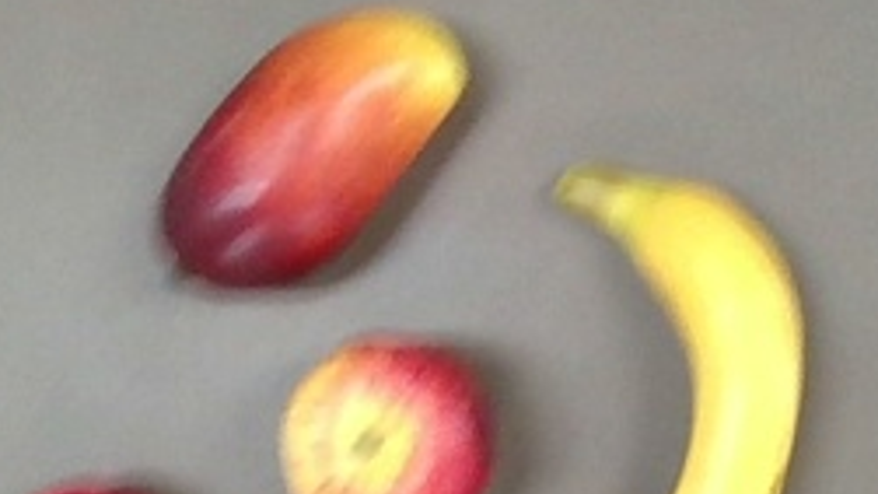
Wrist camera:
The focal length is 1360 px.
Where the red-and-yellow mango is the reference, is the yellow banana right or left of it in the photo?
right
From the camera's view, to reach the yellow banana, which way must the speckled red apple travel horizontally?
right
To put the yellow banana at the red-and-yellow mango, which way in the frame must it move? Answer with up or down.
up
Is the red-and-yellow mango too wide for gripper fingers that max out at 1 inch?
yes
